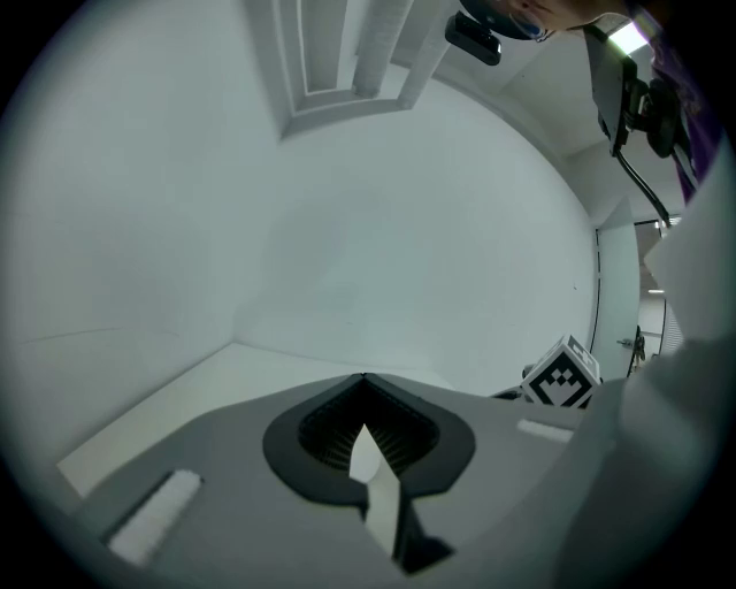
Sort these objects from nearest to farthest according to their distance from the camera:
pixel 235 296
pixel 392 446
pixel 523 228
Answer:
1. pixel 392 446
2. pixel 235 296
3. pixel 523 228

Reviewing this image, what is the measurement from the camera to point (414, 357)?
0.676 meters

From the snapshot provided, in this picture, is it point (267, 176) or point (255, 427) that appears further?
point (267, 176)

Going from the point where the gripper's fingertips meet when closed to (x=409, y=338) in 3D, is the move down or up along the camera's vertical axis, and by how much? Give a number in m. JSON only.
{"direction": "down", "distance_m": 0.126}

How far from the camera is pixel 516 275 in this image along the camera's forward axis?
783 millimetres

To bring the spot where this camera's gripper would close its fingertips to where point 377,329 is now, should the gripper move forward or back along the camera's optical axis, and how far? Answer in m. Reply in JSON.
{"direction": "forward", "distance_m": 0.528}

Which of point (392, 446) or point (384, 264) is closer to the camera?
point (392, 446)

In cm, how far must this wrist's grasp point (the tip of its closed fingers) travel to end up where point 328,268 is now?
52.7

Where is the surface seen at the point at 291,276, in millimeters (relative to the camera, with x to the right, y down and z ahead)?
(-268, -60, 574)

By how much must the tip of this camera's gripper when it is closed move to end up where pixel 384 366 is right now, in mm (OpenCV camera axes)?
(55, 232, 539)

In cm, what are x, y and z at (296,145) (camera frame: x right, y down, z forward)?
(-29.1, -59.9, 54.3)

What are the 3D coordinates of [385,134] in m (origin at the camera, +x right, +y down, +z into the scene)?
(0.077, -0.713, 0.610)

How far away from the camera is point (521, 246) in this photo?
0.789 metres

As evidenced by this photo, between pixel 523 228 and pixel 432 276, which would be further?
pixel 523 228

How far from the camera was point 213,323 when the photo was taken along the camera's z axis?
1.359ft

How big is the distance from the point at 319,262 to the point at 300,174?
35.6 cm

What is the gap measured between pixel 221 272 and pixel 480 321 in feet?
3.398

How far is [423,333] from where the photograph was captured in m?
0.678

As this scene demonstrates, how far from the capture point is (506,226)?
75.6 cm

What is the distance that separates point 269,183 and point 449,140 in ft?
2.885

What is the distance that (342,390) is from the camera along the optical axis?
8.6 centimetres

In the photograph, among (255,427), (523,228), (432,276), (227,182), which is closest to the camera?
(255,427)

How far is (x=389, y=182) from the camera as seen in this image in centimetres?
62.2

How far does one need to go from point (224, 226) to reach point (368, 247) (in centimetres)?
46.9

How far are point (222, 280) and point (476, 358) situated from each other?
1088 millimetres

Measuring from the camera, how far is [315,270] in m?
0.588

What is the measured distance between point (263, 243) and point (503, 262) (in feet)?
3.548
